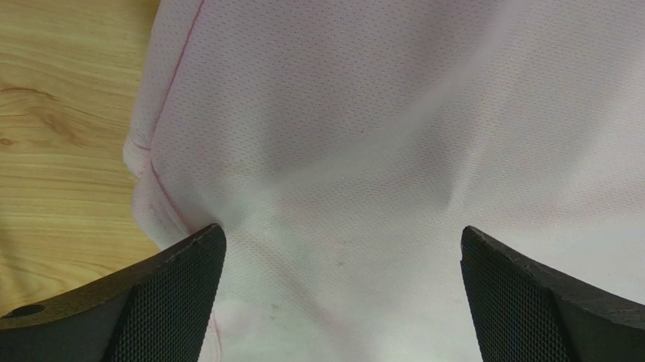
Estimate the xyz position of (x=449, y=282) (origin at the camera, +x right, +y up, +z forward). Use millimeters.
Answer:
(60, -48, 189)

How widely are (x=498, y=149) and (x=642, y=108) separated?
0.051 meters

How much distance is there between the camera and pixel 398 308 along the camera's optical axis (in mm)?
200

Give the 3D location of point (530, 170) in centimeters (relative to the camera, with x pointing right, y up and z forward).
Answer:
(7.8, 0.4, 15.0)

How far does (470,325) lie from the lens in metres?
0.213

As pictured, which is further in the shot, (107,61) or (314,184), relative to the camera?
(314,184)

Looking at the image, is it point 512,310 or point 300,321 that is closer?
point 512,310

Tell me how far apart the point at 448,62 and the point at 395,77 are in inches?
0.65

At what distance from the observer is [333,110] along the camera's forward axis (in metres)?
0.132

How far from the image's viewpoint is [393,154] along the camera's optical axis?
0.469 ft

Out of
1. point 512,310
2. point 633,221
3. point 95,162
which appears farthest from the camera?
point 633,221

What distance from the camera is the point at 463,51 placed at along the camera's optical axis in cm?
12.1

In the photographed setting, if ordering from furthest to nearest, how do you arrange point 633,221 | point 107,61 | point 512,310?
1. point 633,221
2. point 107,61
3. point 512,310

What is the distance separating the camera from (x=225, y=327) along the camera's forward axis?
203 mm

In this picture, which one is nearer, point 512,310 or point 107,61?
point 512,310

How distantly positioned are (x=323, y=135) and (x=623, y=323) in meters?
0.097

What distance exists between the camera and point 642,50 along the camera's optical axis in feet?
0.401

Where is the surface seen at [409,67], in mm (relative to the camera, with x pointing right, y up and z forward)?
(27, 35, 123)

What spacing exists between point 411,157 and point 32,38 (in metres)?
0.118

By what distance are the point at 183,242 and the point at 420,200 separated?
86 millimetres

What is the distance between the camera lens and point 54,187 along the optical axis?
0.147 metres

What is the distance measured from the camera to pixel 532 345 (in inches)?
3.47
